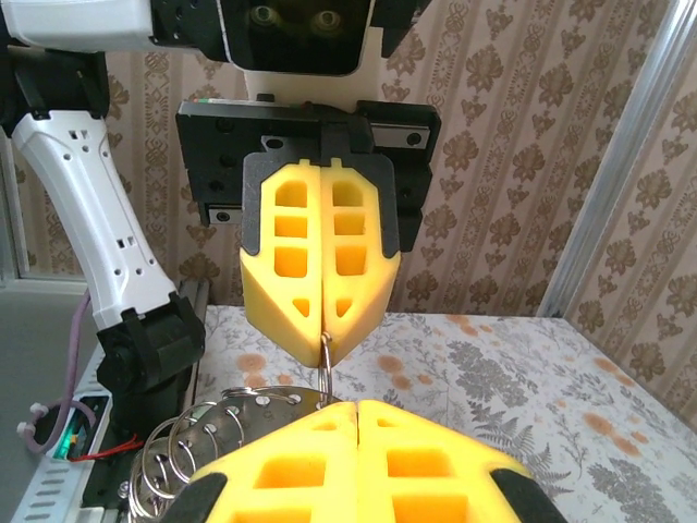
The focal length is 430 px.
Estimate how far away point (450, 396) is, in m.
0.60
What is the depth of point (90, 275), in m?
0.38
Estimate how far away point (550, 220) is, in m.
0.85
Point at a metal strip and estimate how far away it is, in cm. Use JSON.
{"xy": [679, 27], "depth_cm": 70.5}
